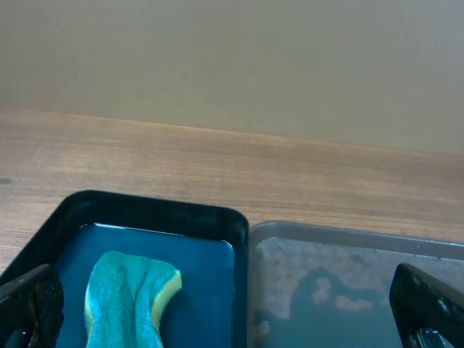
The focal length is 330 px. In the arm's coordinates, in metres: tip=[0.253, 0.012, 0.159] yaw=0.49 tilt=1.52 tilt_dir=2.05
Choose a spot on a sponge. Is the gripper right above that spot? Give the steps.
Sponge: pixel (125, 297)
Going straight down, the gripper lands: below the image
Gap right in the image ≈ -0.059 m
Gap up in the image ≈ 0.100 m
Image right, in the arm's axes = (cos(yaw), sin(yaw)) = (cos(0.49), sin(0.49)) = (0.882, 0.471)
Image up, in the arm's axes = (-sin(yaw), cos(yaw)) = (-0.471, 0.882)
Move = gap right · image right + gap up · image up = -0.059 · (0.882, 0.471) + 0.100 · (-0.471, 0.882) = (-0.099, 0.060) m
New position = tip + move = (0.253, 0.012) + (-0.099, 0.060) = (0.154, 0.072) m
Length of the move = √((-0.099)² + 0.060²) = 0.116 m
Lined up (within 0.02 m)? 0.116 ≥ 0.02, so no
